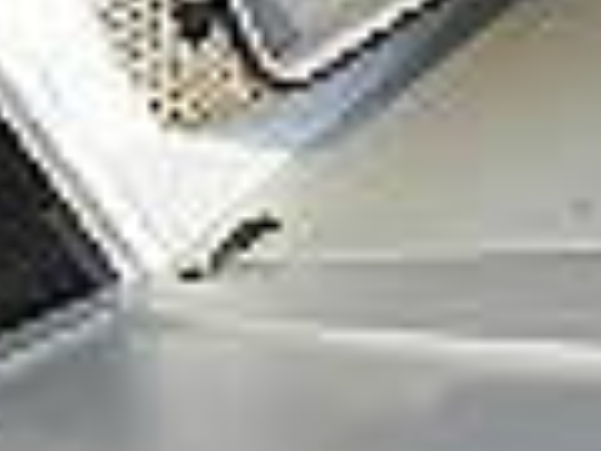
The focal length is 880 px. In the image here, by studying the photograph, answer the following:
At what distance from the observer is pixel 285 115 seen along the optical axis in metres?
0.784

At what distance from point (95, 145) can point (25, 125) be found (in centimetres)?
6.6

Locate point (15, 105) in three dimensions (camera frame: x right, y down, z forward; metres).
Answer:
(-0.231, -0.097, 0.727)

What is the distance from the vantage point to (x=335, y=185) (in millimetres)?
669

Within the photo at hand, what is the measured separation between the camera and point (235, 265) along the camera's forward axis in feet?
2.070

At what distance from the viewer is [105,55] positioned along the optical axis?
2.394 feet

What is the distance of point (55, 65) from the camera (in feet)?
2.337

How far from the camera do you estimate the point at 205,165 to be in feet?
2.527

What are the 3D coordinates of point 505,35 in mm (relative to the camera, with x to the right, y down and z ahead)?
(170, -156, 726)

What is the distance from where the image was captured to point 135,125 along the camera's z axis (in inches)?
29.24

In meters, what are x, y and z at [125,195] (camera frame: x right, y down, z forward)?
(-0.146, -0.024, 0.741)

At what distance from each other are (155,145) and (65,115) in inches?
3.03

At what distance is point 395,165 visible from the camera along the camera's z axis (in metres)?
0.634

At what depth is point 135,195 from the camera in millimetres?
745

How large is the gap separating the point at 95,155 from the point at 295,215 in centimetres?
18.4
